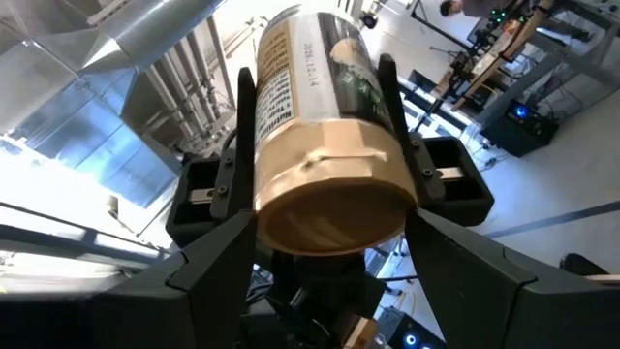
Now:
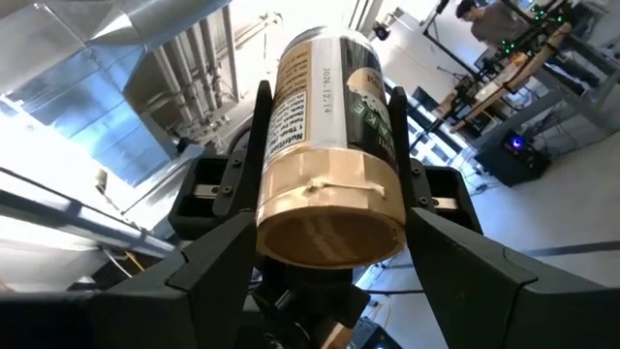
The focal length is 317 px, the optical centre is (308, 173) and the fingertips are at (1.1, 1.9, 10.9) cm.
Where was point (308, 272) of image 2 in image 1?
[318, 266]
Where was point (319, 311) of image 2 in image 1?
[334, 306]
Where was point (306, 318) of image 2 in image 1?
[323, 314]
